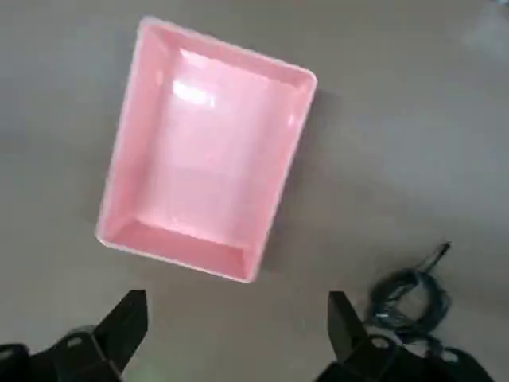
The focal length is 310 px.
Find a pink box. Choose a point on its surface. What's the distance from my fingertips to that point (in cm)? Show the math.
Where the fingertips would meet: pixel (239, 295), depth: about 15.6 cm
Pink box: pixel (183, 251), depth: about 49.3 cm
Forward = object depth - fingertip depth = 49.3 - 15.6 = 33.7 cm
Right of the fingertips: about -10.8 cm
Down from the fingertips: about 4.0 cm
Straight-line distance = sqrt(forward^2 + right^2 + down^2) = sqrt(33.7^2 + (-10.8)^2 + 4.0^2) = 35.6 cm
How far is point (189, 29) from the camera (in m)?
0.479
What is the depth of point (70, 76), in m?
0.494
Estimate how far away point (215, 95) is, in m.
0.505
